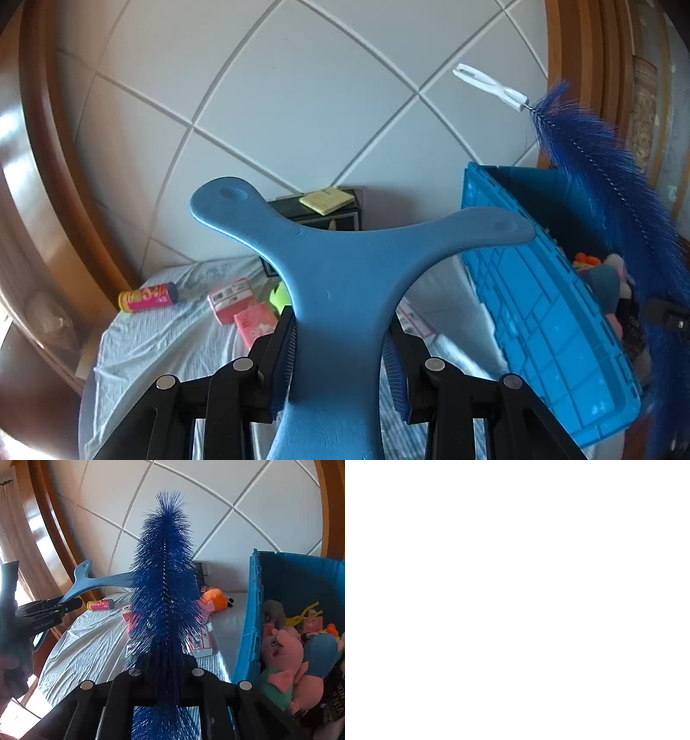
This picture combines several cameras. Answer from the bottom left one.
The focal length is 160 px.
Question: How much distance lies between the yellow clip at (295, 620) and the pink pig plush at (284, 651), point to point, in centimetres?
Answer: 35.0cm.

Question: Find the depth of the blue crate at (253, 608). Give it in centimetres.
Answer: 27.1cm.

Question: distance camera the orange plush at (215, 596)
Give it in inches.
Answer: 27.0in.

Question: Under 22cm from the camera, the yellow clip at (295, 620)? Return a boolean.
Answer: False

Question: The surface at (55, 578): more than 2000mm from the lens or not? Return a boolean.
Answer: False

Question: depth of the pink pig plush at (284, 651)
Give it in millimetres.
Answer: 246mm.

